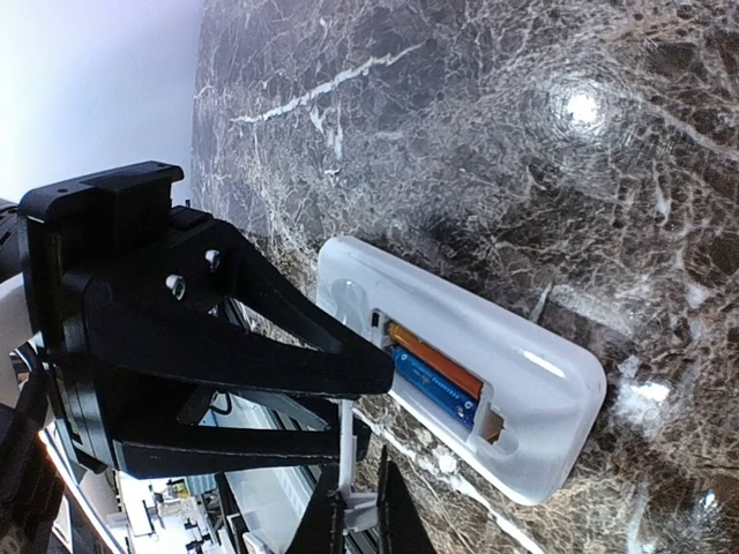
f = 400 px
Question: If grasping right here misses the remote, was the gripper too far to the right or left in the camera view?
[A] left
[B] right
Answer: [A]

Question: If the remote were pushed directly away from the centre of the photo, which way would it move in the image, left or right?
[A] right
[B] left
Answer: [A]

